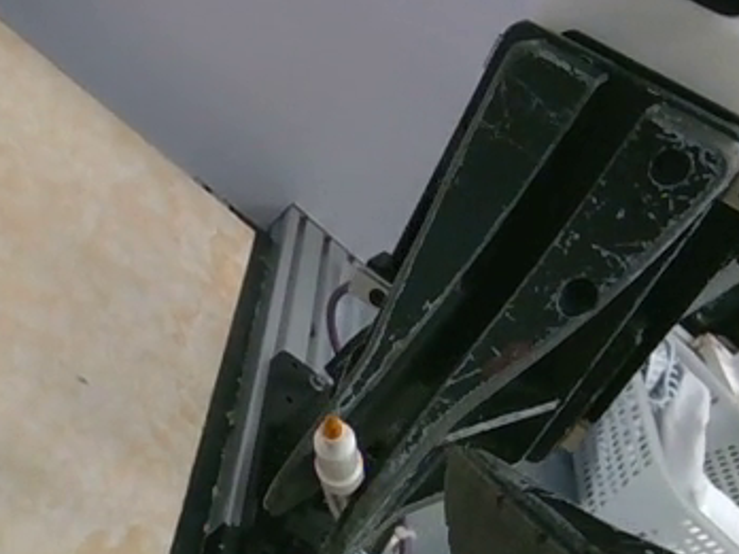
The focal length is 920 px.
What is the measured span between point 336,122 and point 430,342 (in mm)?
613

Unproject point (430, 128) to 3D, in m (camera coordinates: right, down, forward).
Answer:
(0.046, -0.125, 0.815)

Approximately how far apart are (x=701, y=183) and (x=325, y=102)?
61.6cm

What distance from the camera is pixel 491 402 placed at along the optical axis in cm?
23.1

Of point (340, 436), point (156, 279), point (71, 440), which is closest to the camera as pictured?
point (340, 436)

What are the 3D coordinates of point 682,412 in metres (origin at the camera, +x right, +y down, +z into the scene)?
(0.292, 0.132, 0.942)

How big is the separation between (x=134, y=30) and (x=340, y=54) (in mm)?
172

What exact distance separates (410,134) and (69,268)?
356 mm

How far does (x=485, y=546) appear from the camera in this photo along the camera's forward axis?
0.13 m

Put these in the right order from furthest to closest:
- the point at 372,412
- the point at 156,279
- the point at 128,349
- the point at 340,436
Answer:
the point at 156,279 → the point at 128,349 → the point at 372,412 → the point at 340,436

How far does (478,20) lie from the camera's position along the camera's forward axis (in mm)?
765

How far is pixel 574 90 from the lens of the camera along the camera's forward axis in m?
0.22

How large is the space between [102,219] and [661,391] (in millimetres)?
574

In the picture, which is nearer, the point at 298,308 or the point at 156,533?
the point at 156,533

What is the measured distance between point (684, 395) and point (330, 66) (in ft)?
1.57

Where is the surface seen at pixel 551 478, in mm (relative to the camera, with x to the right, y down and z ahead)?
(166, 191, 900)

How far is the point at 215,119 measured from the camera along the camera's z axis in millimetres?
808

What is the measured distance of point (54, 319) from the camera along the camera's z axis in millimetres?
526

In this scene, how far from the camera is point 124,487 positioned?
48.4cm

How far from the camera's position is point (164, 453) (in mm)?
526

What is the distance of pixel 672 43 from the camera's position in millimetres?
224

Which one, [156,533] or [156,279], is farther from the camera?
[156,279]
